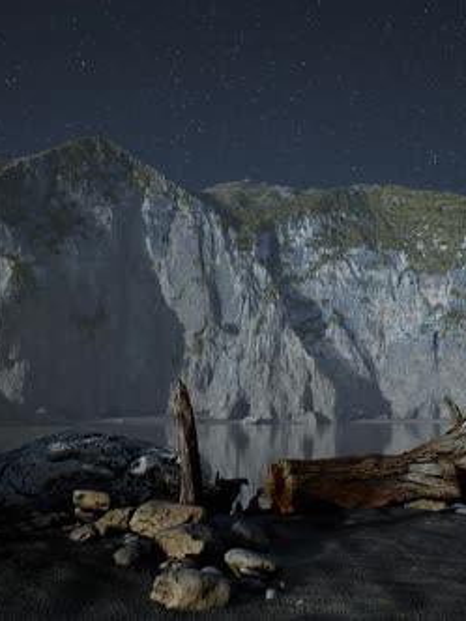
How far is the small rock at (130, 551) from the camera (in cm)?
535.5
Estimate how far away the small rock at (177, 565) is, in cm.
517.6
